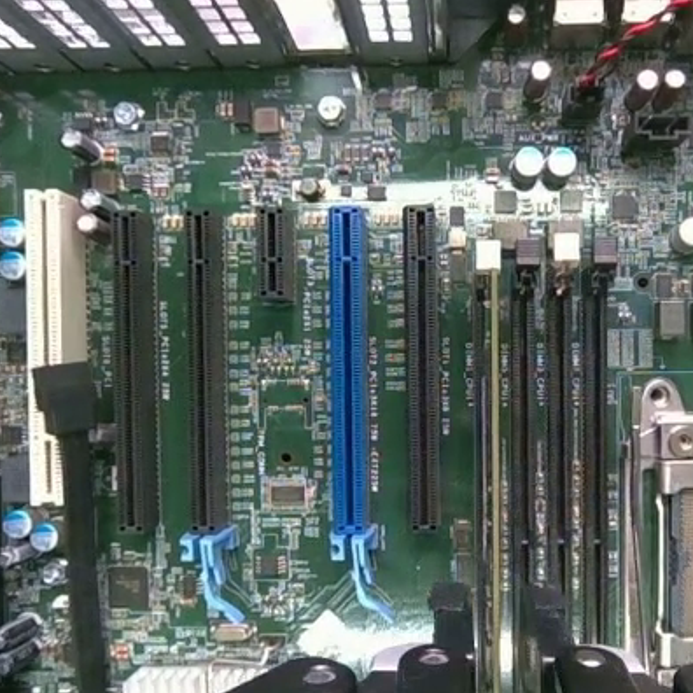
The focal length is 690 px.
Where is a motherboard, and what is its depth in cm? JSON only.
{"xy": [417, 329], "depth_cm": 19.4}
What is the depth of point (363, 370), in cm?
19.2
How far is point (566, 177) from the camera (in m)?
0.190
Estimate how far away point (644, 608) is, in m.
0.195
